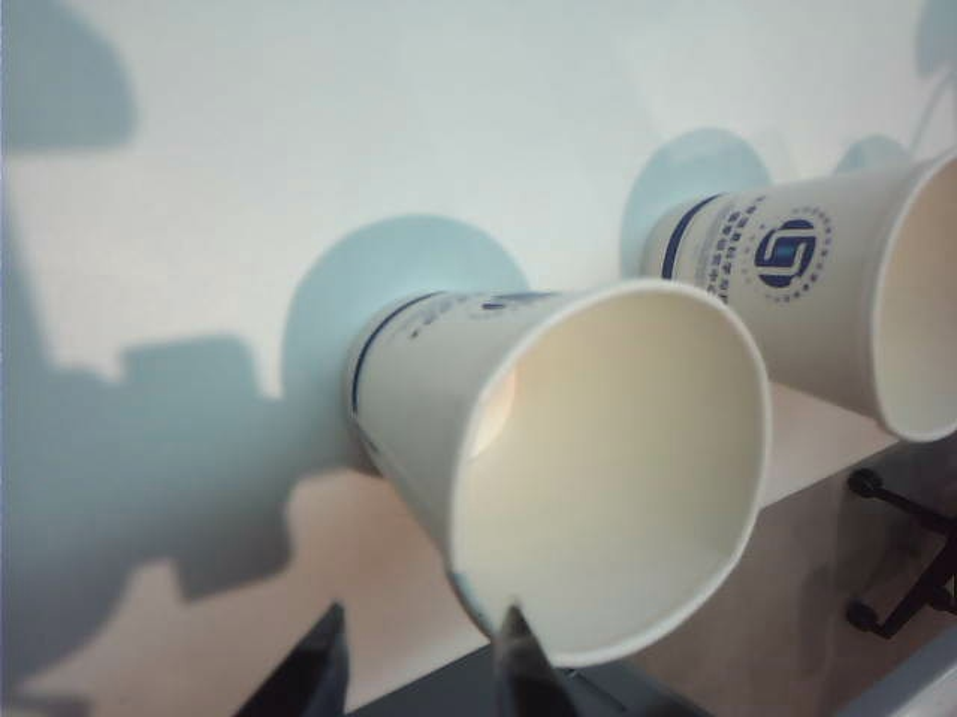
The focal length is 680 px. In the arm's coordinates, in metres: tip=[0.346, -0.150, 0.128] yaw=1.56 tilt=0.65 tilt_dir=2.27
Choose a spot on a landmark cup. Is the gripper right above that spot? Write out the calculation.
Landmark cup: pixel (838, 292)
Going straight down, the gripper lands at: (277, 472)
Gap right in the picture: about 0.112 m
Gap up in the picture: about 0.049 m
Picture right, in the arm's axes = (cos(yaw), sin(yaw)) = (cos(1.56), sin(1.56)) = (0.011, 1.000)
Picture up, in the arm's axes = (-sin(yaw), cos(yaw)) = (-1.000, 0.011)
Move = gap right * picture right + gap up * picture up = 0.112 * (0.011, 1.000) + 0.049 * (-1.000, 0.011) = (-0.048, 0.113) m
Target = tip + move = (0.346, -0.150) + (-0.048, 0.113) = (0.298, -0.037) m
Length of the move = sqrt((-0.048)^2 + 0.113^2) = 0.123 m
Lined up (within 0.02 m)? 0.123 >= 0.02, so no
